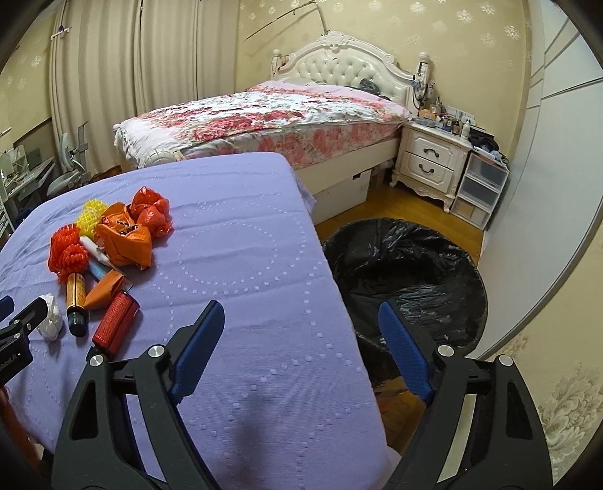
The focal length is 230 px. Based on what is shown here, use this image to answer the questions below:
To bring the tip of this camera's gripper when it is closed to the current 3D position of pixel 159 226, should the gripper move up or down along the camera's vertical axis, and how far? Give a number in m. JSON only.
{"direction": "up", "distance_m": 0.055}

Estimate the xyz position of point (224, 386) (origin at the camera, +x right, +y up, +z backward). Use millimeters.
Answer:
(-51, -93, -124)

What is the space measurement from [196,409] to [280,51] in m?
3.291

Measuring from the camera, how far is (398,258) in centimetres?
37.9

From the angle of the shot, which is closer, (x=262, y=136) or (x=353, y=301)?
(x=353, y=301)

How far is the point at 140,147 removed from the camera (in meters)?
0.559

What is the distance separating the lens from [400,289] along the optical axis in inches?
15.27

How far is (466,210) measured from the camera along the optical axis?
1.428 meters

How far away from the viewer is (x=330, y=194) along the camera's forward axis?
124.7cm

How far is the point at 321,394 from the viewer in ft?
0.406

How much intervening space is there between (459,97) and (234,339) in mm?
2190

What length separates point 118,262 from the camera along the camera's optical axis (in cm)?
17.5

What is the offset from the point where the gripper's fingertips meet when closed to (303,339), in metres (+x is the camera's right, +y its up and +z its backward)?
(0.000, -0.031, -0.025)

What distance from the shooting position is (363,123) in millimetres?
1088

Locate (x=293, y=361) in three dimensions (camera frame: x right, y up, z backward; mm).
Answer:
(-6, -79, -141)

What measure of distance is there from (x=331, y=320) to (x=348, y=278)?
22.5 centimetres

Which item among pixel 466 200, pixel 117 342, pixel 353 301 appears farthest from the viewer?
pixel 466 200

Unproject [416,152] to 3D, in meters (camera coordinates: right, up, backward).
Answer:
(0.836, 0.663, -1.469)

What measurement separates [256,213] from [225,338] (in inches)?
6.20

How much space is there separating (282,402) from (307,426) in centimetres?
2.2

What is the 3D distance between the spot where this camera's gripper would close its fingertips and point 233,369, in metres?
0.067

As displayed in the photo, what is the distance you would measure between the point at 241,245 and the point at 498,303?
0.745 m

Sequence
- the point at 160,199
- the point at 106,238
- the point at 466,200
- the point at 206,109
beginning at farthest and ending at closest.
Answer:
the point at 466,200 → the point at 206,109 → the point at 160,199 → the point at 106,238

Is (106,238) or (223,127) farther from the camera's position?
(223,127)

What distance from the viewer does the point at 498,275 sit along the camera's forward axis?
632mm

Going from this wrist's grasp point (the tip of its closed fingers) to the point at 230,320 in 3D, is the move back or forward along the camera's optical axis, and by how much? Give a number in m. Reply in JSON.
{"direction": "forward", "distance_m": 0.033}

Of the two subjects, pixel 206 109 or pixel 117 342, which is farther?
pixel 206 109
